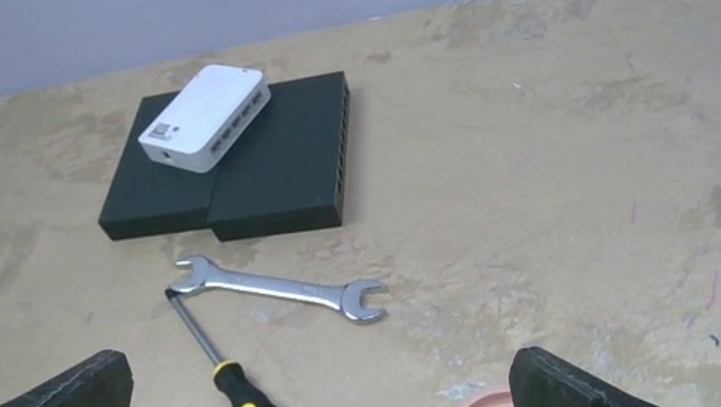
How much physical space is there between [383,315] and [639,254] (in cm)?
16.7

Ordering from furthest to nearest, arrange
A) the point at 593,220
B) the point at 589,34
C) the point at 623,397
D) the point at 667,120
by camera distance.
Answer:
the point at 589,34, the point at 667,120, the point at 593,220, the point at 623,397

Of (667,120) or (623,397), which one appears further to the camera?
(667,120)

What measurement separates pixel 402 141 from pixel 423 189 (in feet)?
0.20

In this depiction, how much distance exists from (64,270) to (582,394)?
1.667ft

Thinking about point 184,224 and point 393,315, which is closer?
point 393,315

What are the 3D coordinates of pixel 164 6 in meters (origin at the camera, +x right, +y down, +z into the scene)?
(-0.200, -0.199, 0.680)

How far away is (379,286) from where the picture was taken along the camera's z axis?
1.462ft

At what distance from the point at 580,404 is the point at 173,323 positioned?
0.40m

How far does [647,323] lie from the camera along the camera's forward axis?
1.277 ft

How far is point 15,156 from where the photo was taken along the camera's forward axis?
660 mm

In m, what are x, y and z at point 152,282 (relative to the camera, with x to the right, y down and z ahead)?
(-0.161, 0.061, 0.498)

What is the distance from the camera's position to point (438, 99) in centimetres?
56.9

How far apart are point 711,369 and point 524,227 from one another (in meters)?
0.14

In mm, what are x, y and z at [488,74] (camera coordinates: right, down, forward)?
(107, -107, 575)

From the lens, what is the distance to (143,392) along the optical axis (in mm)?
431

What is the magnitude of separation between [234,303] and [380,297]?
0.11 meters

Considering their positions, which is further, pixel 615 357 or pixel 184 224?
pixel 184 224

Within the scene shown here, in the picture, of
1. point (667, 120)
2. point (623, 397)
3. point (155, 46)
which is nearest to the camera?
point (623, 397)

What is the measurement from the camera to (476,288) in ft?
1.42

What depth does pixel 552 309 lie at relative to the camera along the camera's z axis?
40.9cm

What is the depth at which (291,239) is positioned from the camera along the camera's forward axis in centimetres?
49.6

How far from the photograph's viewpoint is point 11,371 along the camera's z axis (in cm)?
46.8
